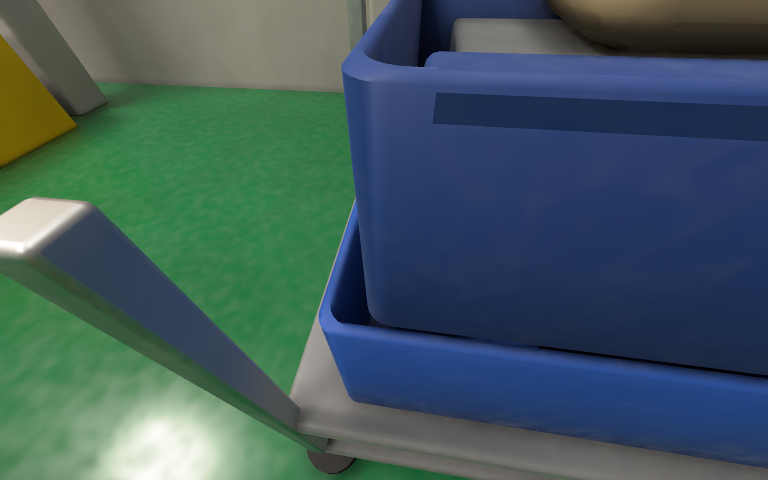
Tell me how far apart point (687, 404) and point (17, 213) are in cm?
41.5

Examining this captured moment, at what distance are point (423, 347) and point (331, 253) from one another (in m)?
0.844

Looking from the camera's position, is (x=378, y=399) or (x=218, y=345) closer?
(x=218, y=345)

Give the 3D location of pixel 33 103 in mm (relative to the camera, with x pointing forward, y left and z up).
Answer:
(1515, 1891, 737)

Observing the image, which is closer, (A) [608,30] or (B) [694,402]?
(B) [694,402]

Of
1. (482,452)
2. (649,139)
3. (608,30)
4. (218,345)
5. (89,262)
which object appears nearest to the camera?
(649,139)

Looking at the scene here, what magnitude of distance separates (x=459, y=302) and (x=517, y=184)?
0.300ft

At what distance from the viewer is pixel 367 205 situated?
5.20 inches

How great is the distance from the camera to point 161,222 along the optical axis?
1148mm

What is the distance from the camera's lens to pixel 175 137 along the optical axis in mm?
1630

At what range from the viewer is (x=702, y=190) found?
3.93 inches

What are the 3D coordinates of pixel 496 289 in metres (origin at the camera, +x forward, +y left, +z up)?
(0.161, -0.065, -0.028)

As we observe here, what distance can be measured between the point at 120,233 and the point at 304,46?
221.1 cm

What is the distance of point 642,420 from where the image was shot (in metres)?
0.263

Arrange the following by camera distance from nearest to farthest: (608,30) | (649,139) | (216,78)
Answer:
(649,139)
(608,30)
(216,78)

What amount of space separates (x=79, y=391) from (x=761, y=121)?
46.54 inches

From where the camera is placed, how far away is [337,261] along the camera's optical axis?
267mm

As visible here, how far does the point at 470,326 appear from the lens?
19.8 centimetres

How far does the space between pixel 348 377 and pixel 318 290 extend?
0.648m

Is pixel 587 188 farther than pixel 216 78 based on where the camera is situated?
No

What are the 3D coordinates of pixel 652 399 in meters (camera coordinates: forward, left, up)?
(0.222, -0.212, -0.126)

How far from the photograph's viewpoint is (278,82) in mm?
2068

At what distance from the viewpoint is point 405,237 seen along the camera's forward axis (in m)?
0.140
